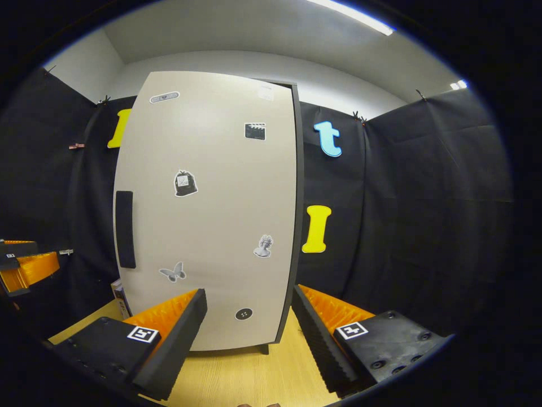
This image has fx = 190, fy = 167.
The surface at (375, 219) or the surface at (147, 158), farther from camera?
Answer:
The surface at (375, 219)
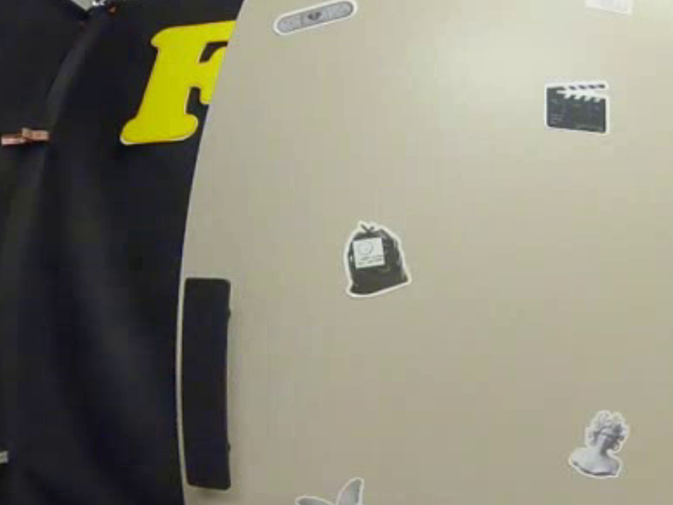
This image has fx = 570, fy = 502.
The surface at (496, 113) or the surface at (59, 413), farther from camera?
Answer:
The surface at (59, 413)
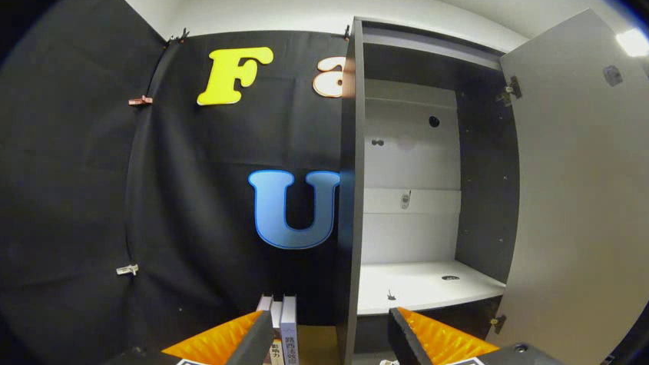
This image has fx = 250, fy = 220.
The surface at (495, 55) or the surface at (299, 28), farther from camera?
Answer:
The surface at (299, 28)
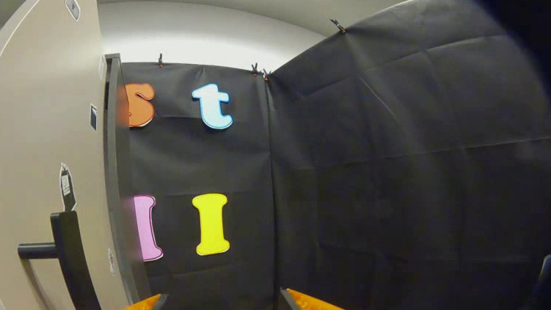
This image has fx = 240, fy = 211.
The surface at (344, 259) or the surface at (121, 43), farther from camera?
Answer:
The surface at (121, 43)
